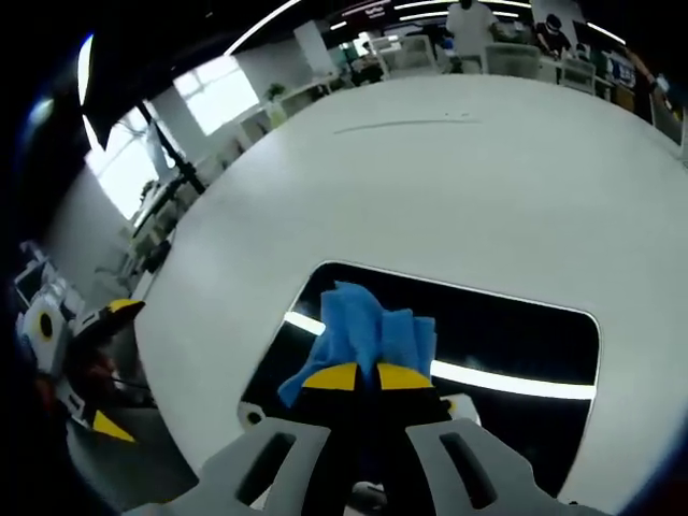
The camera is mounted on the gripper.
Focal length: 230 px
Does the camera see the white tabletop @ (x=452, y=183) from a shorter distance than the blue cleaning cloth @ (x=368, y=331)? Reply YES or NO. NO.
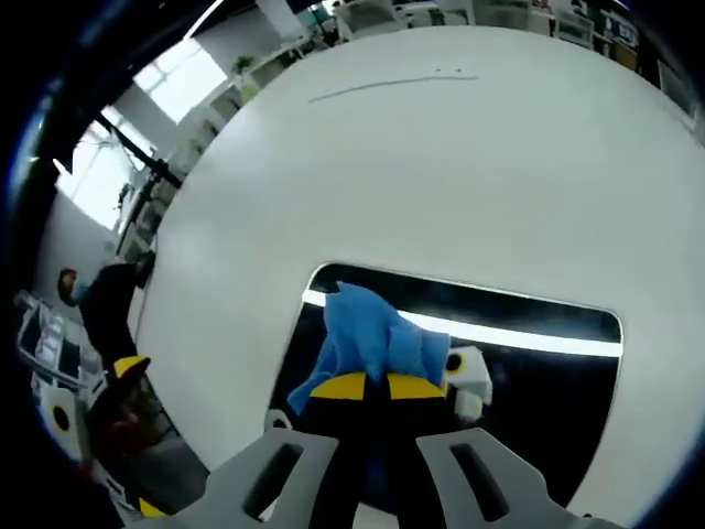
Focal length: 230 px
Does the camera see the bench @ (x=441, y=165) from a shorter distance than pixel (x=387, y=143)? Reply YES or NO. YES.
